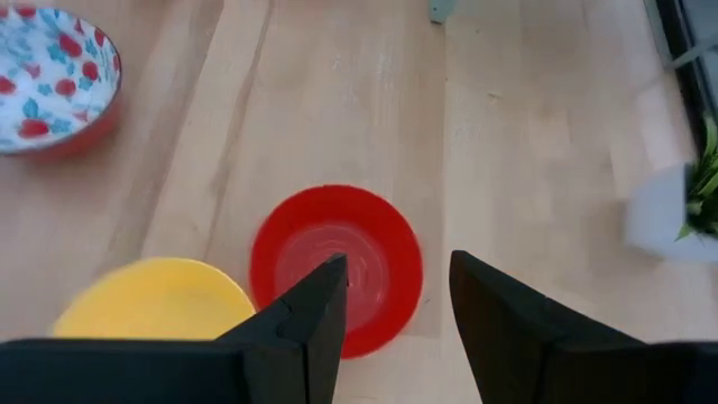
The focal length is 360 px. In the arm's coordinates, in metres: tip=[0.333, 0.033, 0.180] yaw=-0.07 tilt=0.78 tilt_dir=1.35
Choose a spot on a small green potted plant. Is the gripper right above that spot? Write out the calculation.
Small green potted plant: pixel (671, 212)
Going straight down, the gripper lands at: (339, 323)
Gap right in the image ≈ 0.267 m
Gap up in the image ≈ 0.086 m
Image right, in the arm's axes = (cos(yaw), sin(yaw)) = (cos(-0.07), sin(-0.07)) = (0.998, -0.070)
Image up, in the arm's axes = (-sin(yaw), cos(yaw)) = (0.070, 0.998)
Move = gap right × image right + gap up × image up = 0.267 × (0.998, -0.070) + 0.086 × (0.070, 0.998) = (0.272, 0.067) m
New position = tip + move = (0.333, 0.033) + (0.272, 0.067) = (0.605, 0.100) m
Length of the move = √(0.272² + 0.067²) = 0.280 m
Lined up (within 0.02 m)? 0.280 ≥ 0.02, so no
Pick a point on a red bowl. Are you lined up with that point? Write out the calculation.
Red bowl: pixel (334, 219)
Going straight down, the gripper lands at: (339, 323)
Gap right in the image ≈ -0.008 m
Gap up in the image ≈ 0.079 m
Image right, in the arm's axes = (cos(yaw), sin(yaw)) = (cos(-0.07), sin(-0.07)) = (0.998, -0.070)
Image up, in the arm's axes = (-sin(yaw), cos(yaw)) = (0.070, 0.998)
Move = gap right × image right + gap up × image up = -0.008 × (0.998, -0.070) + 0.079 × (0.070, 0.998) = (-0.002, 0.079) m
New position = tip + move = (0.333, 0.033) + (-0.002, 0.079) = (0.331, 0.112) m
Length of the move = √((-0.002)² + 0.079²) = 0.079 m
Lined up (within 0.02 m)? 0.079 ≥ 0.02, so no
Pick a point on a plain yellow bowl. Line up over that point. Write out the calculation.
Plain yellow bowl: pixel (168, 297)
Going straight down, the gripper lands at: (339, 323)
Gap right in the image ≈ -0.121 m
Gap up in the image ≈ 0.014 m
Image right, in the arm's axes = (cos(yaw), sin(yaw)) = (cos(-0.07), sin(-0.07)) = (0.998, -0.070)
Image up, in the arm's axes = (-sin(yaw), cos(yaw)) = (0.070, 0.998)
Move = gap right × image right + gap up × image up = -0.121 × (0.998, -0.070) + 0.014 × (0.070, 0.998) = (-0.120, 0.022) m
New position = tip + move = (0.333, 0.033) + (-0.120, 0.022) = (0.213, 0.055) m
Length of the move = √((-0.120)² + 0.022²) = 0.122 m
Lined up already (within 0.02 m)? 0.122 ≥ 0.02, so no
